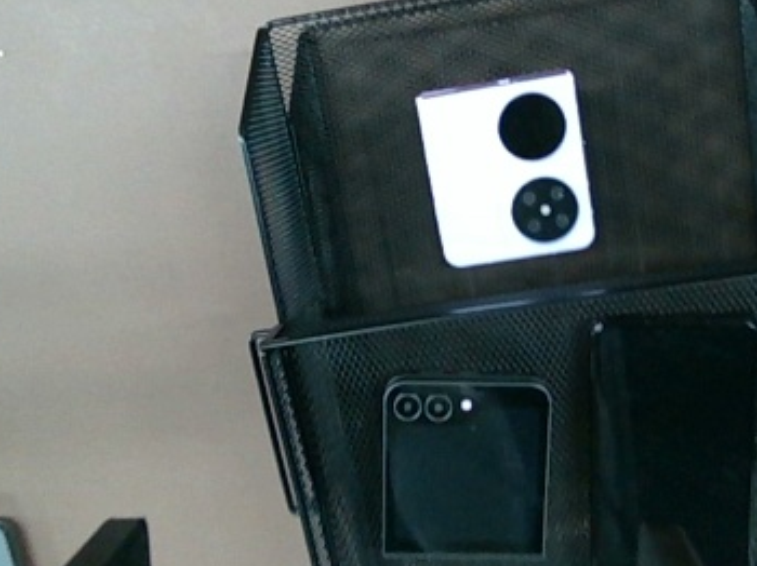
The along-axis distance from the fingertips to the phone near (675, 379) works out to 19 centimetres.
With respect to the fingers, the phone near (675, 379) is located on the right.
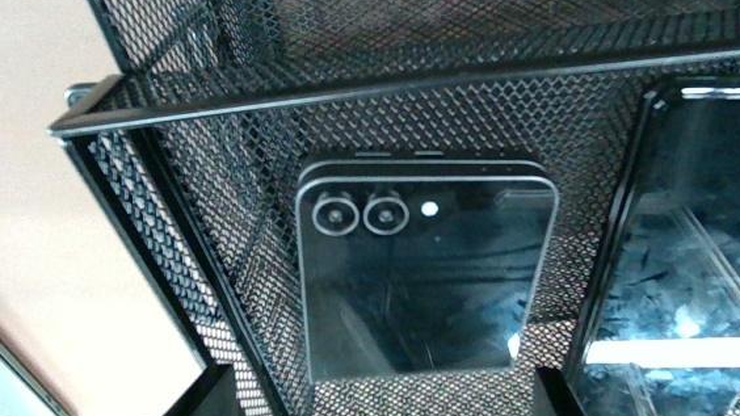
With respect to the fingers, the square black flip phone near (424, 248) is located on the right.
